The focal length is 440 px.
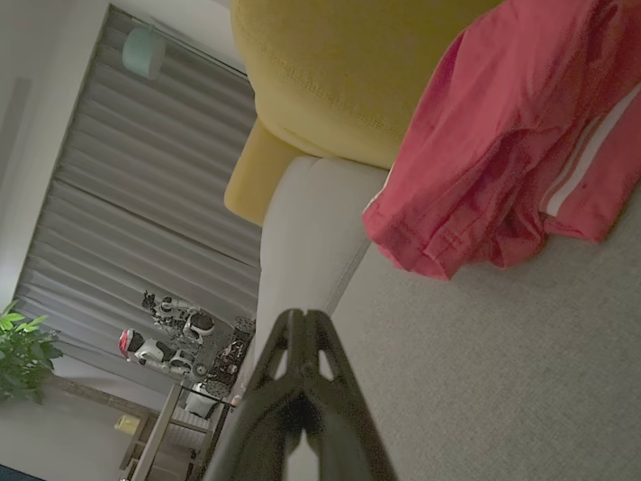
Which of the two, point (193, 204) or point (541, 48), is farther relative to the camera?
point (193, 204)

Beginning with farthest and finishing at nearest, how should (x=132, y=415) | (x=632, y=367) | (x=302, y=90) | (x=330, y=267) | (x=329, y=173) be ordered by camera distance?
1. (x=132, y=415)
2. (x=329, y=173)
3. (x=330, y=267)
4. (x=302, y=90)
5. (x=632, y=367)

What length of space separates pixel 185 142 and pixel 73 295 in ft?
5.661

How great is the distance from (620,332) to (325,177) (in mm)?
1148

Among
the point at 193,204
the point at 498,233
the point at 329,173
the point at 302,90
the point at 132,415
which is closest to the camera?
the point at 498,233

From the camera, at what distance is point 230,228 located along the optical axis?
3.905 meters

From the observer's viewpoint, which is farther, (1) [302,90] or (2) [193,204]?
(2) [193,204]

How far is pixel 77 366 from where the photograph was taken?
3870 mm

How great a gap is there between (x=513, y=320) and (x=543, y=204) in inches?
2.47

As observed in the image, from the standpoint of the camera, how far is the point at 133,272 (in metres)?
3.898

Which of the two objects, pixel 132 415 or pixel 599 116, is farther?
pixel 132 415

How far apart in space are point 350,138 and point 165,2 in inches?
80.41

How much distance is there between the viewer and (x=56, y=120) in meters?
3.529

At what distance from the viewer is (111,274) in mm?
3885

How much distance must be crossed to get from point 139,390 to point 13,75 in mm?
2762

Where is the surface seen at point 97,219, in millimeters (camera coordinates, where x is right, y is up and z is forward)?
(-1920, 183, 3785)

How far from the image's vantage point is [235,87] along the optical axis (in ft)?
12.076

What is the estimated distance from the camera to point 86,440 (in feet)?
10.239

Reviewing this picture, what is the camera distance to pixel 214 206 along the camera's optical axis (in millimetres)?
3853

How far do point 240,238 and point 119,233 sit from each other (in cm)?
105.4

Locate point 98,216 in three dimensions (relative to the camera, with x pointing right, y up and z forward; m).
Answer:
(-1.908, 0.206, 3.779)

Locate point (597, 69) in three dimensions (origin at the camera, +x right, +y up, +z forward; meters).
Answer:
(0.127, 0.078, 0.216)

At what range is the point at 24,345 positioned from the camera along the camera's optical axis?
3158mm
